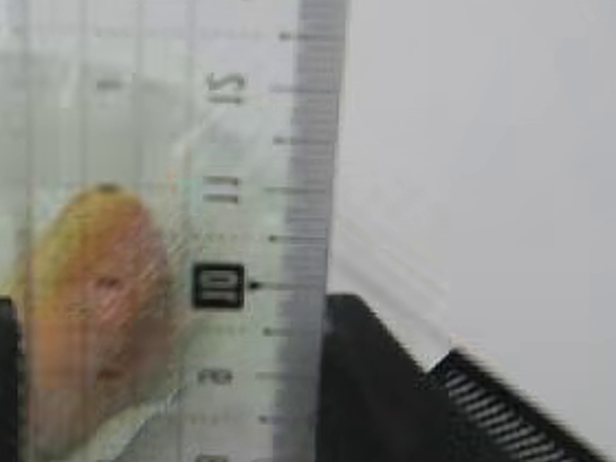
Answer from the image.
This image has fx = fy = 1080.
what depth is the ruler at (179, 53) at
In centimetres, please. 10.0 cm.
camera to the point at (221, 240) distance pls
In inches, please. 4.3 in.
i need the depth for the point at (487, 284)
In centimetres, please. 48.9 cm.
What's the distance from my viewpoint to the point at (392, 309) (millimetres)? 471 mm.
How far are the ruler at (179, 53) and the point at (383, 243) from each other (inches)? 15.8 in.
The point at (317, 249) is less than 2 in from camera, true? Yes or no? No.
